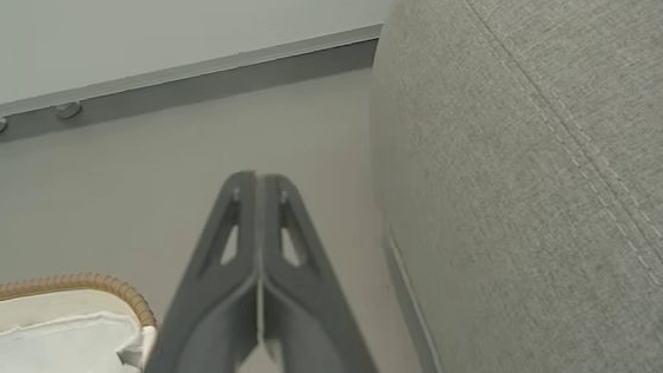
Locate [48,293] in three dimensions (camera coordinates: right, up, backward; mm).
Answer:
(-219, -85, -428)

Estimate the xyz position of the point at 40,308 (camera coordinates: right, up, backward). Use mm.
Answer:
(-230, -99, -436)

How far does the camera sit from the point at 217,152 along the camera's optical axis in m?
0.69

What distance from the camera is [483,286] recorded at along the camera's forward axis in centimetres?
27.7

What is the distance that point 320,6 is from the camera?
669 millimetres

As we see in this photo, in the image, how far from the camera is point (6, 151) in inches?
28.76

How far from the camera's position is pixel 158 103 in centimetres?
76.5

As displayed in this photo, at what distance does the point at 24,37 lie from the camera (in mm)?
612

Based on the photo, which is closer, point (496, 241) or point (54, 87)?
point (496, 241)

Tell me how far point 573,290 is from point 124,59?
58.5 centimetres

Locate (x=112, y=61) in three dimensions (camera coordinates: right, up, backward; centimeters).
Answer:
(-26.6, 15.1, -66.6)

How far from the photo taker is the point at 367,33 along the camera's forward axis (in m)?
0.71

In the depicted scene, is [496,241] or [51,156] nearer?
[496,241]

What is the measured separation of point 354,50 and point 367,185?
235 mm

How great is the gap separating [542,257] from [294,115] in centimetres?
51.2

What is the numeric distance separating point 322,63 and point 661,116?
58.6cm

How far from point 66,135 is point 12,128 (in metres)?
0.10

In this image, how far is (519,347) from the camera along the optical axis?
254mm

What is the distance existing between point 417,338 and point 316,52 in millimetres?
419

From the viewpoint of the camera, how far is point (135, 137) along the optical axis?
726 millimetres

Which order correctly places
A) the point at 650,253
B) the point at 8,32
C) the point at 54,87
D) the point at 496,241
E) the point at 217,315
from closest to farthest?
the point at 217,315 < the point at 650,253 < the point at 496,241 < the point at 8,32 < the point at 54,87

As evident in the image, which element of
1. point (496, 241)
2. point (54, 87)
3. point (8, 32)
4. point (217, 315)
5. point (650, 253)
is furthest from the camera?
point (54, 87)

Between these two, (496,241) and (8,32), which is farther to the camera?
(8,32)
